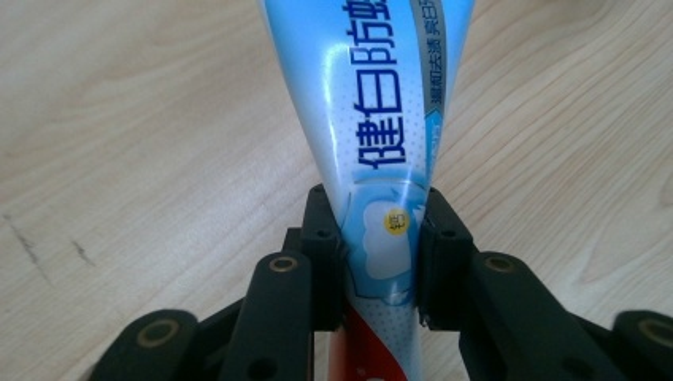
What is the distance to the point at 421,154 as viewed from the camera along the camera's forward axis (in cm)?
8.0

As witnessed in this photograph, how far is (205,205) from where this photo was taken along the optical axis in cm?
17.3

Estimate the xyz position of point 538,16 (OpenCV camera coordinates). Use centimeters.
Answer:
(10.6, -9.1, 17.9)

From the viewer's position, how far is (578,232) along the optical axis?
171 mm

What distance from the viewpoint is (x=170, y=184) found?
17.4 centimetres

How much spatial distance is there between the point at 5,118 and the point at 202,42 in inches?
4.29

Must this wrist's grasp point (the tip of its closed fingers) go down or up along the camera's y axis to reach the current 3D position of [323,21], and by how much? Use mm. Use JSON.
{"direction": "up", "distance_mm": 43}

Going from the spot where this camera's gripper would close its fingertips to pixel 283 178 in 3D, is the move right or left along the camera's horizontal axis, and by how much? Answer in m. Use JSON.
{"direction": "left", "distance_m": 0.037}

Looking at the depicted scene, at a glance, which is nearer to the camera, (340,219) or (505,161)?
(340,219)

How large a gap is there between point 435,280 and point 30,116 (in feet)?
0.705

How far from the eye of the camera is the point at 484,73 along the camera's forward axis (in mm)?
177

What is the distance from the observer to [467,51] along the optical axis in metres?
0.178

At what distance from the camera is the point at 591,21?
7.03 inches

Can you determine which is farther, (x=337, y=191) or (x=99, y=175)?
(x=99, y=175)

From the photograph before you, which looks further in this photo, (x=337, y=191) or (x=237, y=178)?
(x=237, y=178)

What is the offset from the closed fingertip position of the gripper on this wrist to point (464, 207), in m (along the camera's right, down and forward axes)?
(0.054, 0.001, 0.059)

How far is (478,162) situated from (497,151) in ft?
0.037

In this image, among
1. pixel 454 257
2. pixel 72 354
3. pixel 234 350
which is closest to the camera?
pixel 234 350

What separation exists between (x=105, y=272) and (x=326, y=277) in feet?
0.482

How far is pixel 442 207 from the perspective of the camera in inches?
3.55

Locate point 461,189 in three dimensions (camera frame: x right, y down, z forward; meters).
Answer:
(0.062, 0.000, 0.173)

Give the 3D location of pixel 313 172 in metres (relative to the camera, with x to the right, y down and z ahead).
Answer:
(-0.012, -0.009, 0.174)

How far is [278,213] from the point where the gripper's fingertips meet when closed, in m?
0.071

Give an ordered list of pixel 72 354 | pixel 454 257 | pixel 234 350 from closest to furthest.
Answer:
pixel 234 350 → pixel 454 257 → pixel 72 354

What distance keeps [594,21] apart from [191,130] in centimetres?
21.7

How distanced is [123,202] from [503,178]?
0.193 metres

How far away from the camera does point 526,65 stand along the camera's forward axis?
6.98 inches
